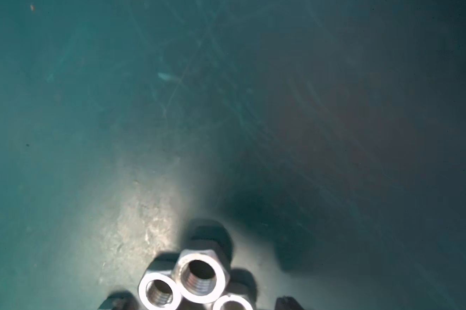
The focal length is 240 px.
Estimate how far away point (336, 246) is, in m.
0.104
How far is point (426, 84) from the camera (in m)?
0.088
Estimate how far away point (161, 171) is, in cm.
11.3
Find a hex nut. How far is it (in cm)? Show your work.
Location: (201, 270)
Opposite edges: (189, 301), (215, 242)
Size in pixels = sqrt((215 - 189)^2 + (301 - 242)^2) = 64 px
True size: about 2.8 cm
Distance = focal length * true size / size in pixels = 240 * 2.8 / 64 = 10.5 cm
